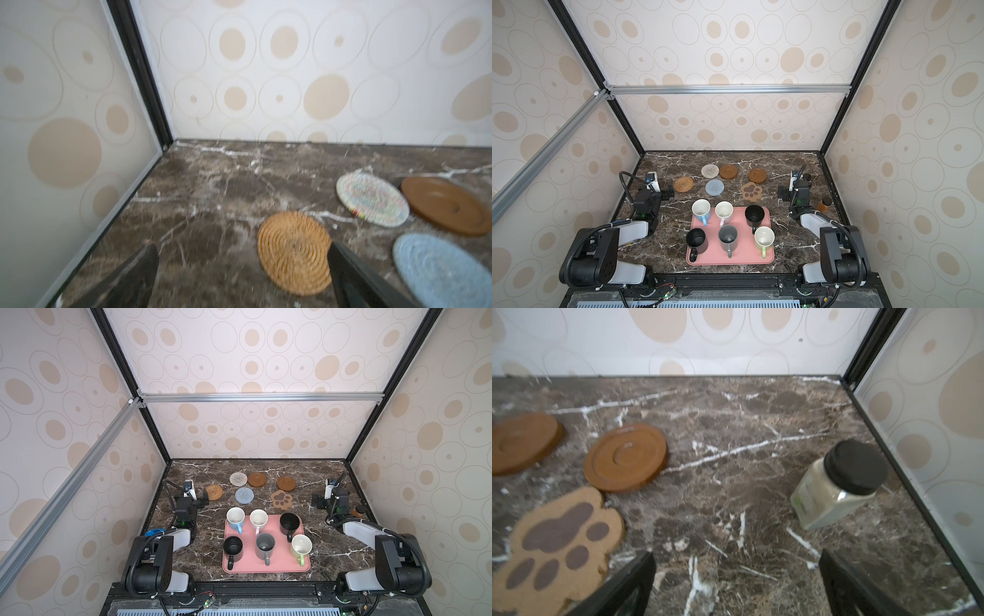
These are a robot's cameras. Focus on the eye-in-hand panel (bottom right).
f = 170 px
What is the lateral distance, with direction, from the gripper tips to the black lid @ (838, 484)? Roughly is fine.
79 millimeters to the right
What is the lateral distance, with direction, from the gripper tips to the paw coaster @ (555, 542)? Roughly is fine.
195 millimeters to the left
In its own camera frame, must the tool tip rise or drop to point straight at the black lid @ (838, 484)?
up
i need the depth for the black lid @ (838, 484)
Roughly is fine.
approx. 133 millimeters
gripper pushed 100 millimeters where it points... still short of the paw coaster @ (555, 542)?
no
